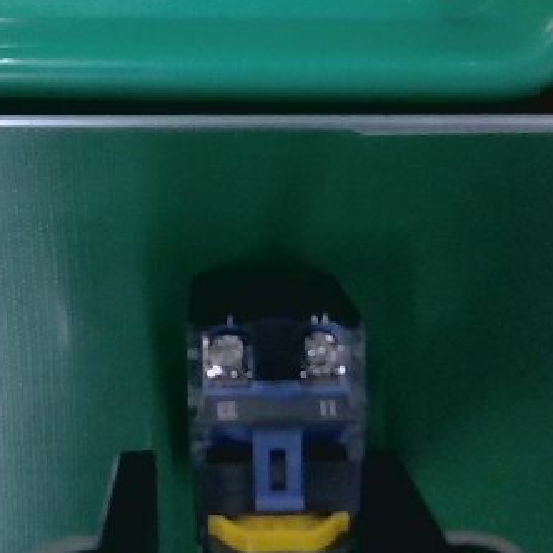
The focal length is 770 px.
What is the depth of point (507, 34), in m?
0.193
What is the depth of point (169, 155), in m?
0.155
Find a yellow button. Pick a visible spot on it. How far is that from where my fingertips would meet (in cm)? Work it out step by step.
Where the fingertips would meet: at (255, 497), depth ≈ 16.0 cm
Yellow button: at (297, 533), depth ≈ 12.5 cm
Ahead = object depth - fingertip depth = 12.5 - 16.0 = -3.5 cm
Right of the fingertips ≈ 0.4 cm
Down from the fingertips ≈ -0.7 cm
Straight-line distance = √(ahead² + right² + down²) = √((-3.5)² + 0.4² + (-0.7)²) = 3.6 cm
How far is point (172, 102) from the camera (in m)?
0.195
